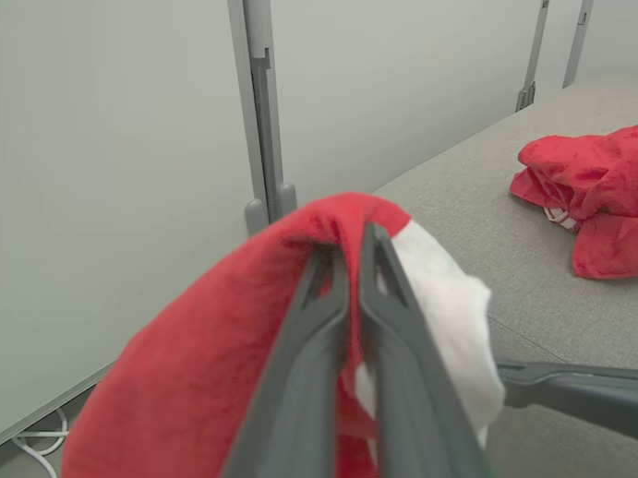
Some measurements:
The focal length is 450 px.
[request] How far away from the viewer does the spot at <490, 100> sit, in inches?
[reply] About 54.0 inches
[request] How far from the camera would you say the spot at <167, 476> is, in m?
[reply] About 0.121 metres
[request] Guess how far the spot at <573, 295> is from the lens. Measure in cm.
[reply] About 43.6 centimetres
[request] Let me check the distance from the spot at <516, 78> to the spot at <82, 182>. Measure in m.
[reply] About 1.355 metres
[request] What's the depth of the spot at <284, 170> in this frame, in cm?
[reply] About 88.5 centimetres
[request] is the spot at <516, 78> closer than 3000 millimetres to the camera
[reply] Yes
